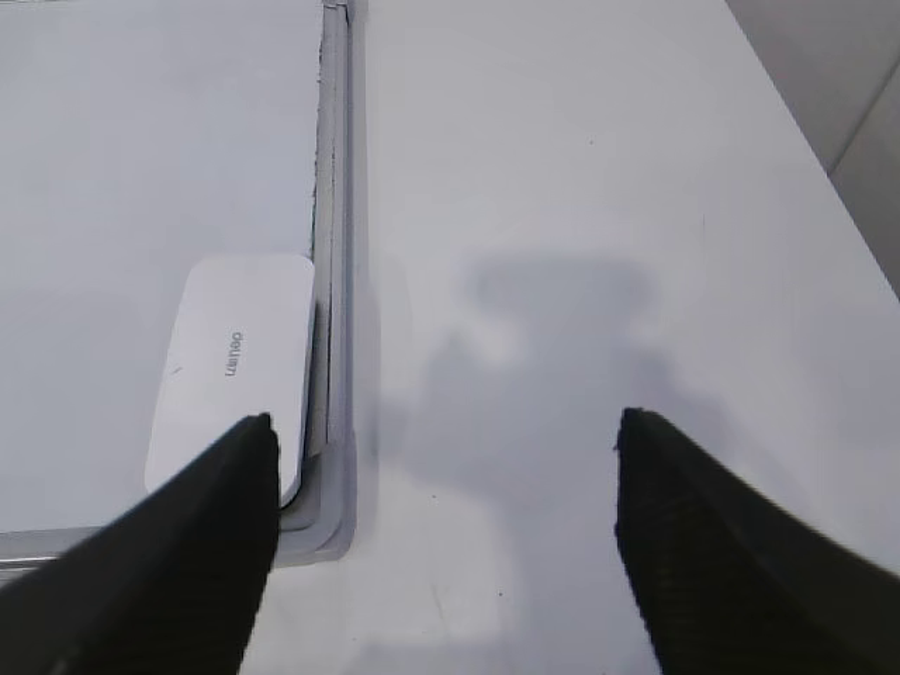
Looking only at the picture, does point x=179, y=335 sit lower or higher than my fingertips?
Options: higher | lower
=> higher
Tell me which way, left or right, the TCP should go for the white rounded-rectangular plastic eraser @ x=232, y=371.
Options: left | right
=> left
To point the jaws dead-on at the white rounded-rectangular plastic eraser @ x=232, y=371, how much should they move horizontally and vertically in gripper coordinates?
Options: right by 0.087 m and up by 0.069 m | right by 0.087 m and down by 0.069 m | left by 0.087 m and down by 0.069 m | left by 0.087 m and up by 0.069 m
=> left by 0.087 m and down by 0.069 m
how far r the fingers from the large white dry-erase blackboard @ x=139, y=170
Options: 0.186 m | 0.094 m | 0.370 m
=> 0.370 m
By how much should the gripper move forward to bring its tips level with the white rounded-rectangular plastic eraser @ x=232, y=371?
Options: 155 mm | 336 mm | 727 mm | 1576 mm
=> 155 mm
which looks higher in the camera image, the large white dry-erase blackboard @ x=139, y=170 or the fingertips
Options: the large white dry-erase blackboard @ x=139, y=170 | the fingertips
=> the large white dry-erase blackboard @ x=139, y=170
